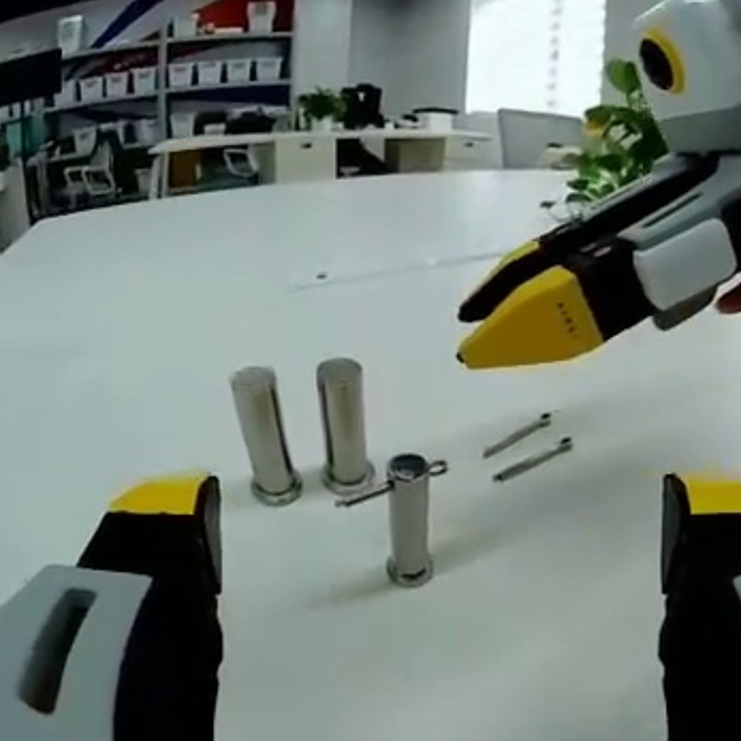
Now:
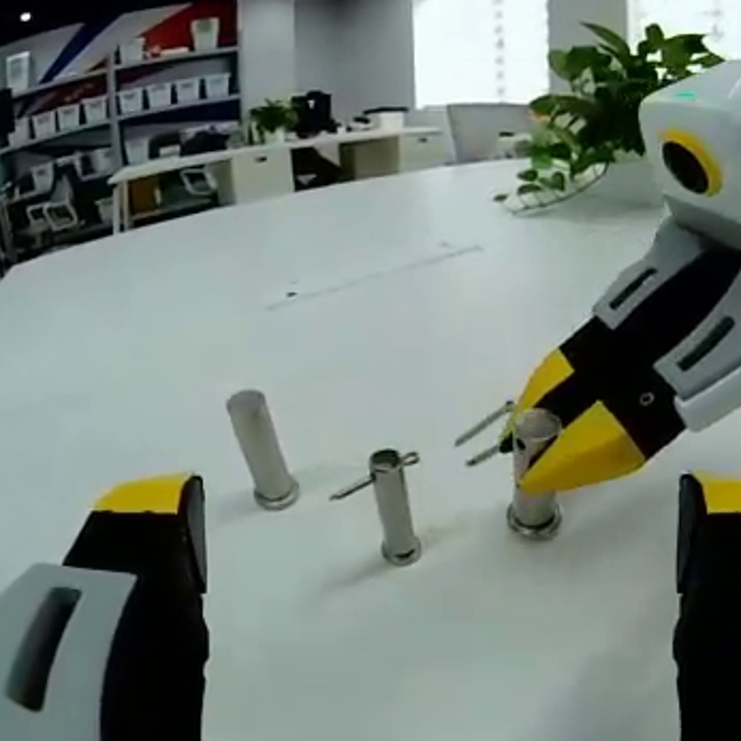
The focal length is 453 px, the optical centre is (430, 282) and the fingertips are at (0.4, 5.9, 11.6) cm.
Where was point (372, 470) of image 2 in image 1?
[390, 477]
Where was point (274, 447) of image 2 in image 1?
[278, 436]
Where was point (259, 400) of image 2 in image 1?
[268, 380]
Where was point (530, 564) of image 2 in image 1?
[539, 593]
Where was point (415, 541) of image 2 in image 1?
[427, 560]
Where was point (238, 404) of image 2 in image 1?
[244, 382]
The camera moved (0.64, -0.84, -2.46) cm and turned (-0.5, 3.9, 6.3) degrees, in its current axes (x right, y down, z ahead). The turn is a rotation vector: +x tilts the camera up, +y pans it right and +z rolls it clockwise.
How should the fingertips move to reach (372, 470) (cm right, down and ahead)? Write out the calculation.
Same point in image 1: (390, 477)
Lens distortion: small
Corrected for the turn = (390, 477) rotated by (0.5, -3.9, -6.3) degrees = (381, 479)
Shift in x = 381 - 372 = 9 px, too small to triangulate
Depth by eye: about 15.7 cm
Right of the camera: about -2.1 cm
Down from the camera: about 7.0 cm
Offset = (right, down, depth) - fingertips = (-2.1, 7.0, 15.7) - (0.4, 5.9, 11.6) = (-2.5, 1.1, 4.1) cm
Between the fingers? no
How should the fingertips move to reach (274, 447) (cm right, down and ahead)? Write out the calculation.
Same point in image 1: (278, 436)
Lens distortion: too large to triangulate
Depth by eye: about 20.1 cm
Right of the camera: about -7.6 cm
Down from the camera: about 8.0 cm
Offset = (right, down, depth) - fingertips = (-7.6, 8.0, 20.1) - (0.4, 5.9, 11.6) = (-8.0, 2.1, 8.5) cm
Between the fingers? no
